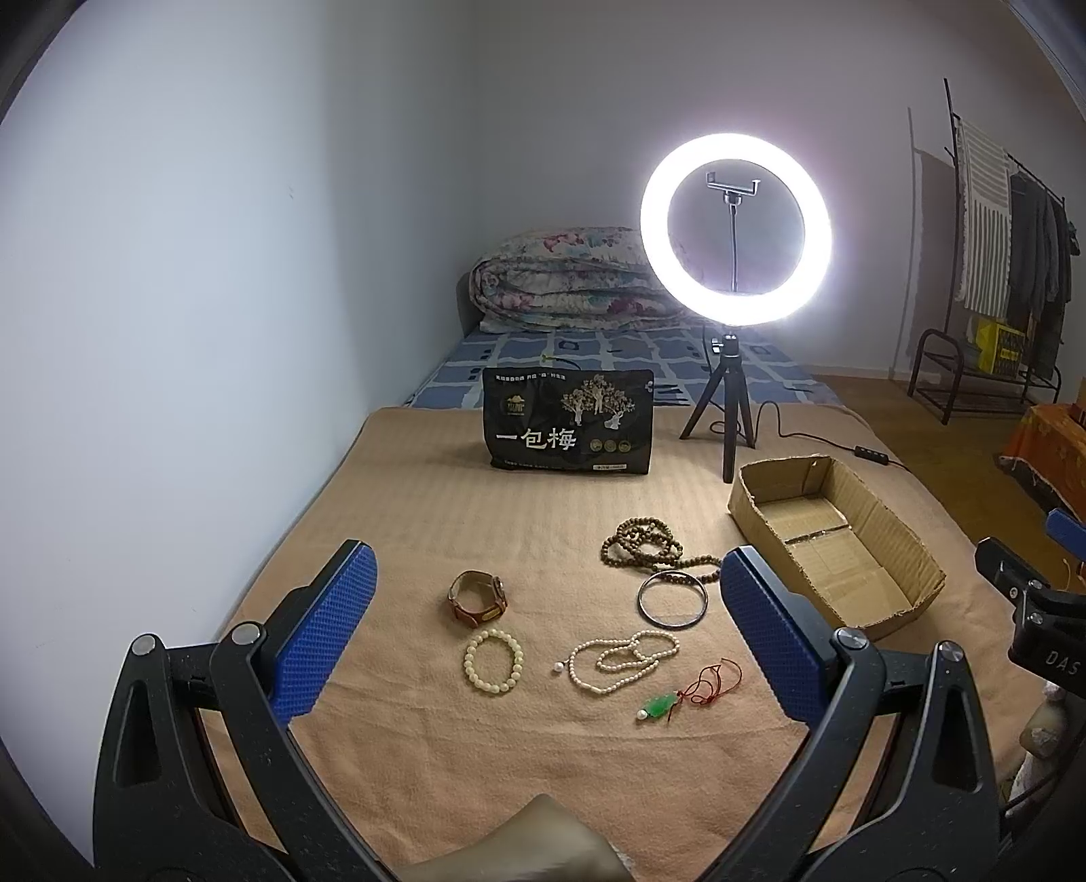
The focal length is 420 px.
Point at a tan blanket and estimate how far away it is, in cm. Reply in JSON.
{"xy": [427, 760], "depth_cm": 23.8}
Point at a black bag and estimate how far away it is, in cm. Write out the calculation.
Pixel: (544, 418)
Opposite edges: (483, 418), (651, 422)
Size in pixels = √((651 − 483)² + (422 − 418)²) = 168 px
Real size ≈ 23.2 cm
Distance = focal length × real size / size in pixels = 420 × 23.2 / 168 = 58.0 cm
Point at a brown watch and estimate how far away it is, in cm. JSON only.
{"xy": [473, 577], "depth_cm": 40.5}
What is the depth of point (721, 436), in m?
0.66
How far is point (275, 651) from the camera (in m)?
0.06
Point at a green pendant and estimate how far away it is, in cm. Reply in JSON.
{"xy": [658, 705], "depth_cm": 27.6}
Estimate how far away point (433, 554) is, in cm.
44.9
